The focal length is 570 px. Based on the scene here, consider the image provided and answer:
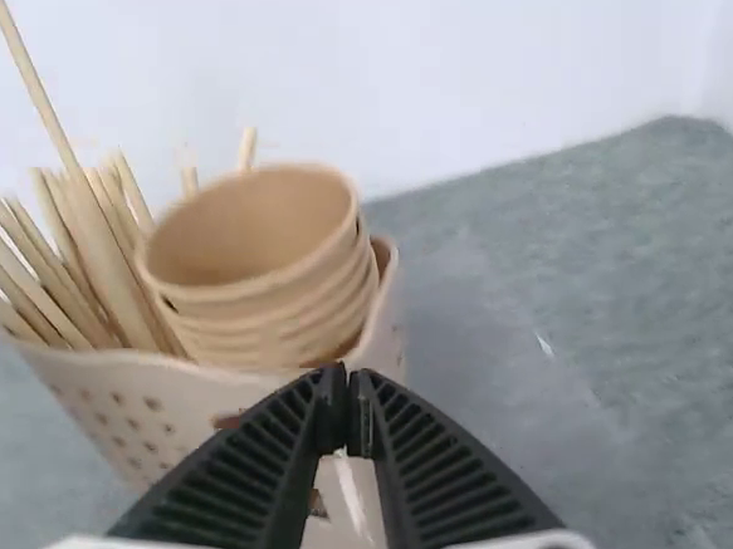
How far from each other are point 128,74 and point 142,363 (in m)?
0.307

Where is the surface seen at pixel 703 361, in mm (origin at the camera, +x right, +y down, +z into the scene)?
(211, 54, 348)

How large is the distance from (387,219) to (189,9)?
0.747 feet

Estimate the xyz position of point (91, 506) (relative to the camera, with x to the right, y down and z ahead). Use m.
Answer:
(-0.159, 0.135, 0.339)

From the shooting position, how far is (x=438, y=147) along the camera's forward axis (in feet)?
1.778

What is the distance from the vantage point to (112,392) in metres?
0.220

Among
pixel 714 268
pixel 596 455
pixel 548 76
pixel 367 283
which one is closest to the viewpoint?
pixel 367 283

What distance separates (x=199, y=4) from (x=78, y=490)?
13.17 inches

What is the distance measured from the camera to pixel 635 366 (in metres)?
0.353

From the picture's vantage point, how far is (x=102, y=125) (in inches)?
17.64

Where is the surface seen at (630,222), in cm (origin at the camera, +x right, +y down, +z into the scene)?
(22.0, -4.3, 46.3)

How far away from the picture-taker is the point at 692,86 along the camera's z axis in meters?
0.594

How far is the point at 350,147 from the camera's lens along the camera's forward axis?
1.689 ft

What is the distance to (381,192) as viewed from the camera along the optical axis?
21.77 inches

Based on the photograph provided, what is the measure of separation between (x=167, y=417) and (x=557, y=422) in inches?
8.68

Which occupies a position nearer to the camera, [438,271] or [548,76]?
[438,271]

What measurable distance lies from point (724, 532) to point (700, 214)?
0.277m

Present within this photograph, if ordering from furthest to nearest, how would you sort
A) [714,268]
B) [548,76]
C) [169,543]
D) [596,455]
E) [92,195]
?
[548,76] → [714,268] → [596,455] → [92,195] → [169,543]

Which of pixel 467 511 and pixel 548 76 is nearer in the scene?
pixel 467 511

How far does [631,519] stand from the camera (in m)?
0.285

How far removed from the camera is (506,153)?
568 millimetres

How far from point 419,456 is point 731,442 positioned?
0.948ft

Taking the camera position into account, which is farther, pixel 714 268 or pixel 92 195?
pixel 714 268
